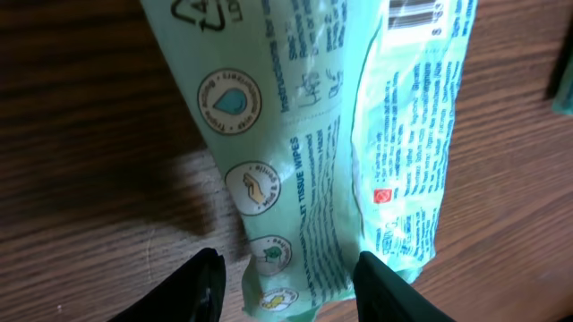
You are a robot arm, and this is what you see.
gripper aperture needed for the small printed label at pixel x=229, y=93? Approx. 1.3 cm
